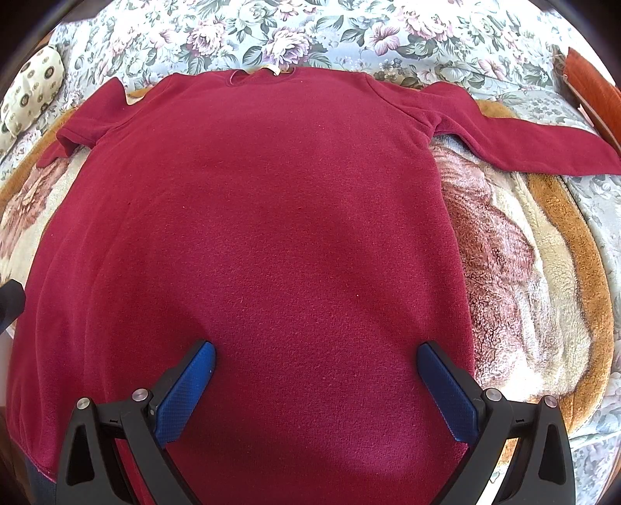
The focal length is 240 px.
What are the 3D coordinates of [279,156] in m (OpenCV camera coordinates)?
(-0.022, -0.080, 0.148)

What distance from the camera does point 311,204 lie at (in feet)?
0.43

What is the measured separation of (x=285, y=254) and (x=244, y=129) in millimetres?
124

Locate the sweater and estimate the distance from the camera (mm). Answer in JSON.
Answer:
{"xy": [264, 241], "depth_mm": 121}

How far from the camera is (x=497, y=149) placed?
7.32 inches

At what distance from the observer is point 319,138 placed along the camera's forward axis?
0.16 m

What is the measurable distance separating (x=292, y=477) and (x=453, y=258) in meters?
0.14

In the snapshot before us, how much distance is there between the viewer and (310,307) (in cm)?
11.0

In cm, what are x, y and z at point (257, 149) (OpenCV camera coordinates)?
(-3.9, -8.9, 15.1)

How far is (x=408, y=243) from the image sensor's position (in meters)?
0.12

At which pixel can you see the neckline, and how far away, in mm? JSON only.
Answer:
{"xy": [264, 72], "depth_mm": 247}

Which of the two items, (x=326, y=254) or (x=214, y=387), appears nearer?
(x=214, y=387)

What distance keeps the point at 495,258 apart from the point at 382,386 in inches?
4.44

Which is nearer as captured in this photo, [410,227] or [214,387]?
[214,387]

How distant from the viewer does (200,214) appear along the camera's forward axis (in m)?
0.13

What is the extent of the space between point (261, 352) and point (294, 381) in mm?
19

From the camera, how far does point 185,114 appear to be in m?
0.18

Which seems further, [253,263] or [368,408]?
[253,263]

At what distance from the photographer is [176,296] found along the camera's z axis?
107mm
